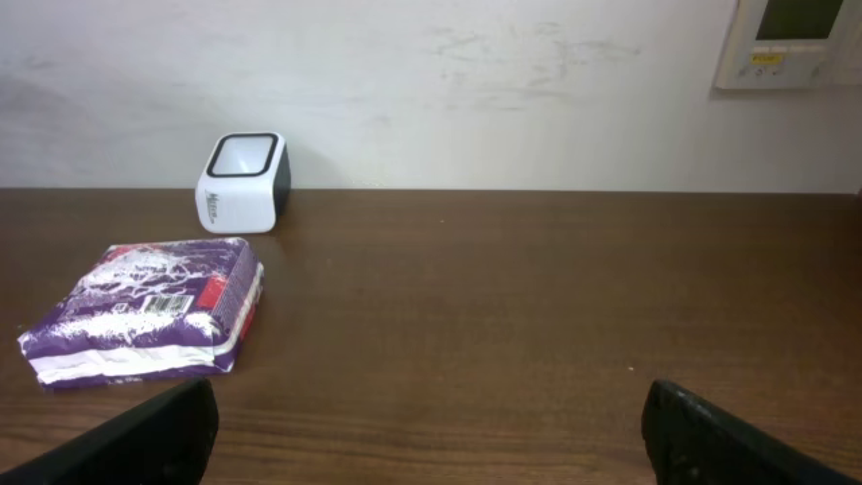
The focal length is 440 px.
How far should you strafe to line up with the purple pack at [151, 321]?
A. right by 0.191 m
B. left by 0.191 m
B
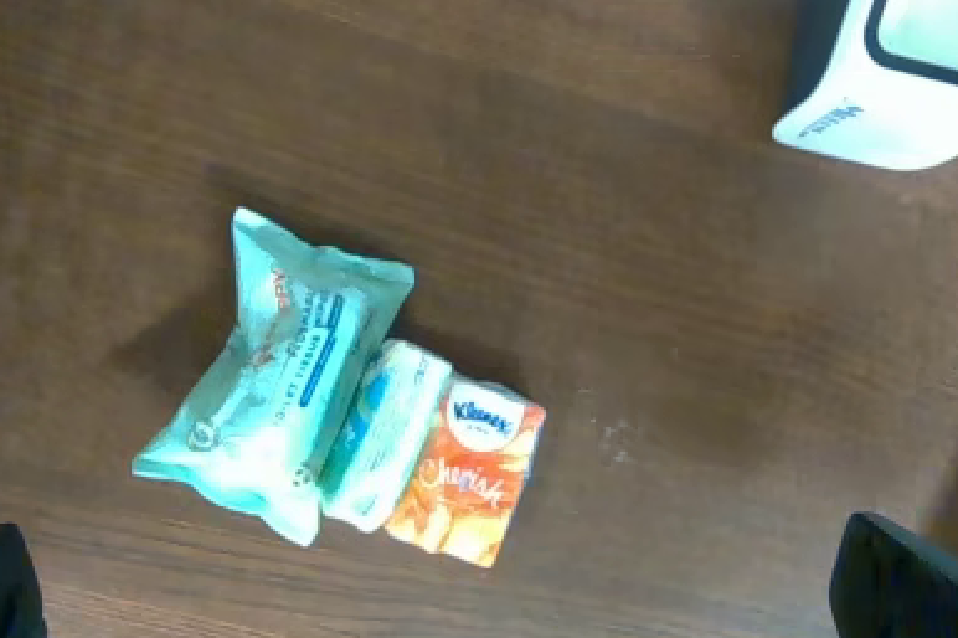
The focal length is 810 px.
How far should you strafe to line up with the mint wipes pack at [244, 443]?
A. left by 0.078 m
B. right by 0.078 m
A
